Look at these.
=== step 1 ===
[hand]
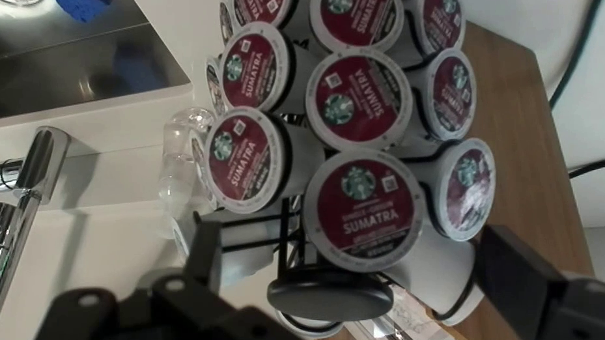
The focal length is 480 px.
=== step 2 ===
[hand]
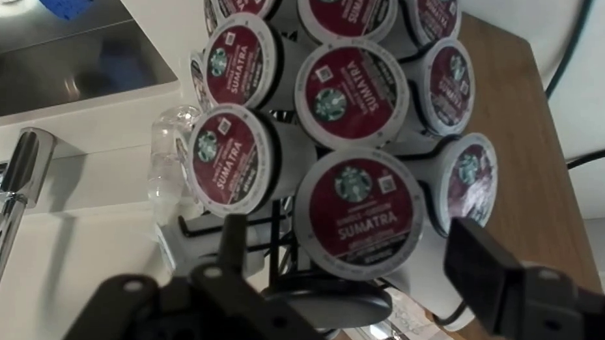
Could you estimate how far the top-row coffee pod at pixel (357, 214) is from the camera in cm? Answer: 17.5 cm
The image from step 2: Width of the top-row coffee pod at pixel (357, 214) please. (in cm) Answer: 4.9 cm
